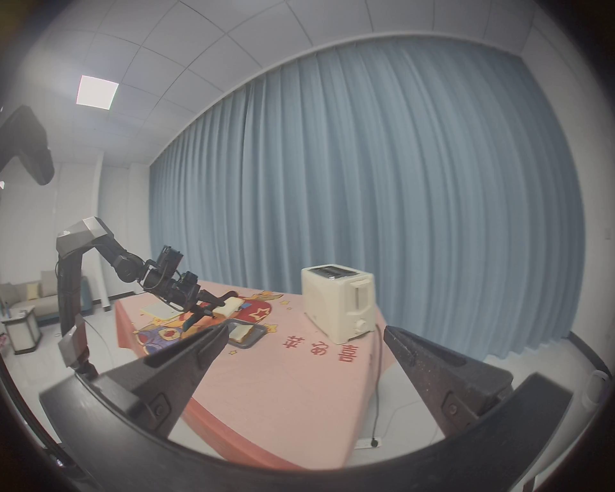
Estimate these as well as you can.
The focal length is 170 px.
Which of these two is further from the camera: the point at [185, 131], the point at [300, 206]? Tell me briefly. Answer: The point at [185, 131] is more distant.
Is the point at [258, 263] less than 1 m away from where the picture was taken? Answer yes or no. Answer: No.
between the point at [250, 256] and the point at [176, 185] which is further from camera
Tell me briefly. Answer: The point at [176, 185] is deeper.
How far away does the point at [206, 132] sit from the point where this was shot? Tell me briefly. Answer: That's 1.73 m.
How far away does the point at [386, 252] sit from the point where this was shot? Tell me briefly. Answer: The camera is 1.04 m from the point at [386, 252].
What's the length of the vector from the point at [300, 206] to the point at [386, 252]? Tell me briefly. Answer: 0.70 m
